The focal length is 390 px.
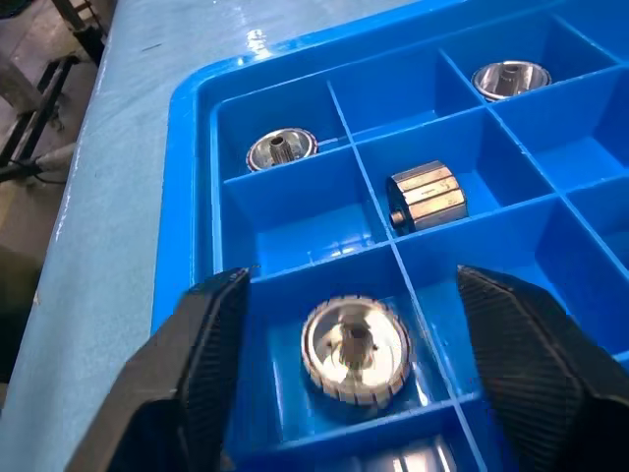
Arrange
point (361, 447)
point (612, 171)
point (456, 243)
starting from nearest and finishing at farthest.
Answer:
point (361, 447), point (456, 243), point (612, 171)

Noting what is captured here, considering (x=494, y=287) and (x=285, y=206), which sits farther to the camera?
(x=285, y=206)

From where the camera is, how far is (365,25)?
0.562 ft

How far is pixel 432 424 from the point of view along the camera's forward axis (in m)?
0.098

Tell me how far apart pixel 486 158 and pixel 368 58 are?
6.9 cm

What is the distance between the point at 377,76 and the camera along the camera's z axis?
0.600 ft

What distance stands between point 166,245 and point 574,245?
0.417 feet

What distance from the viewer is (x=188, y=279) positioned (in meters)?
0.113

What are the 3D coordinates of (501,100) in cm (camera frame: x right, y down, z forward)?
(7.6, -5.3, 15.1)

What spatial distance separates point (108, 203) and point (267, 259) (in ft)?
0.413

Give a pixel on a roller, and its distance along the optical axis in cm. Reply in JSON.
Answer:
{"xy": [355, 349], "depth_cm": 12.0}

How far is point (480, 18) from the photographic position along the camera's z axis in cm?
17.0

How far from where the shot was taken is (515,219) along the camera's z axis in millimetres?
125

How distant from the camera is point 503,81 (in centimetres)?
17.5

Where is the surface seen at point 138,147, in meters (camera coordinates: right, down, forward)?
(-0.115, -0.059, 0.263)

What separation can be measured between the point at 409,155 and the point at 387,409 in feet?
0.322

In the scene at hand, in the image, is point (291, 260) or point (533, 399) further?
point (291, 260)

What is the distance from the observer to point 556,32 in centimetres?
17.6
